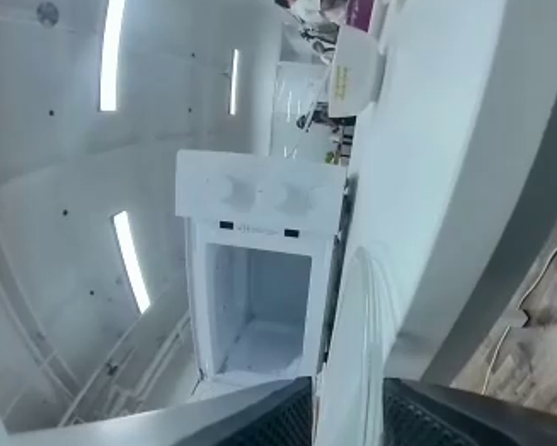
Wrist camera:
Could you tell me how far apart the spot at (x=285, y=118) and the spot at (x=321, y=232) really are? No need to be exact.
From the spot at (x=285, y=118) to the spot at (x=321, y=232) it is 186 inches.
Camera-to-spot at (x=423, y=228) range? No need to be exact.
Looking through the camera, the spot at (x=423, y=228) is about 3 inches away.
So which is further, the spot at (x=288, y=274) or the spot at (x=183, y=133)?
Comparing how far the spot at (x=288, y=274) and the spot at (x=183, y=133) are from the camera, the farther is the spot at (x=183, y=133).
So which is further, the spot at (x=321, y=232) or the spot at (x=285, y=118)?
Of the spot at (x=321, y=232) and the spot at (x=285, y=118), the one with the larger depth is the spot at (x=285, y=118).
